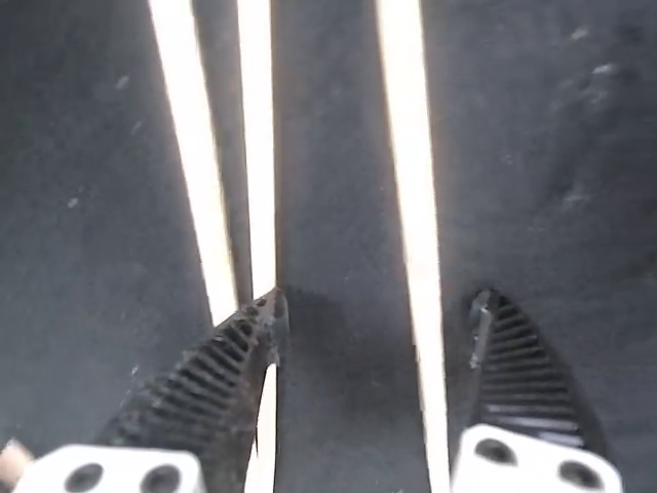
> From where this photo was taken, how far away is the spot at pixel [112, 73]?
approximately 0.106 m
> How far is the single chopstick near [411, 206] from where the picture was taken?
approximately 0.114 m
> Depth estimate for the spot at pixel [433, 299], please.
approximately 0.127 m
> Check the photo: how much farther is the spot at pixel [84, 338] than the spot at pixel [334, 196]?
approximately 0.035 m
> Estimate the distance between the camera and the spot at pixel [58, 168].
approximately 0.120 m
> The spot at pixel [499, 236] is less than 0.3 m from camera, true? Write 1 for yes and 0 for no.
1
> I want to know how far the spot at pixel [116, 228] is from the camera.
approximately 0.128 m
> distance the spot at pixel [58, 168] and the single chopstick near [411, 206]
approximately 0.091 m
